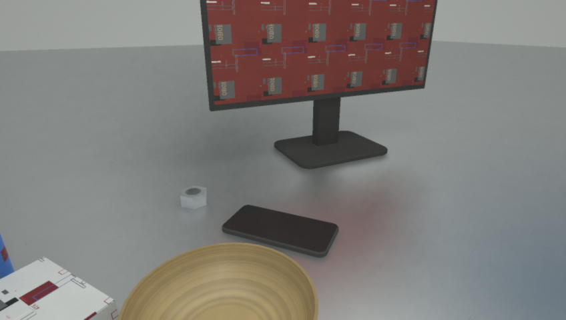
Seen from the camera, the point at x=218, y=109 lies at a depth of 63.6 cm.
The z-distance from the camera to the phone located at x=282, y=230 is 46.3 cm.
Of the nut located at x=194, y=199 and the monitor located at x=315, y=62, the one with the larger depth is the monitor.
The z-distance from the camera to the point at x=444, y=115 is 106.2 cm.
